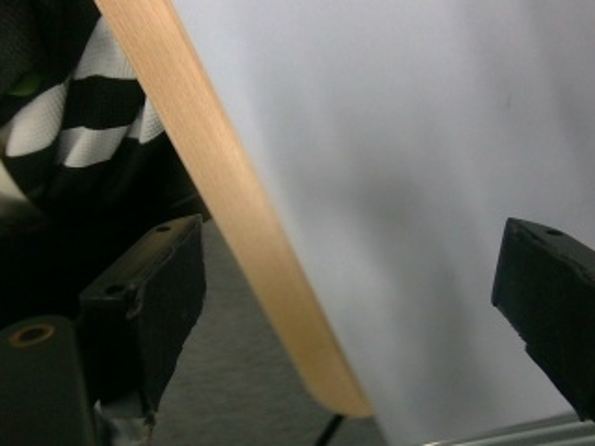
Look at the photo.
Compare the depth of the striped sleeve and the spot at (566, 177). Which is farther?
The striped sleeve

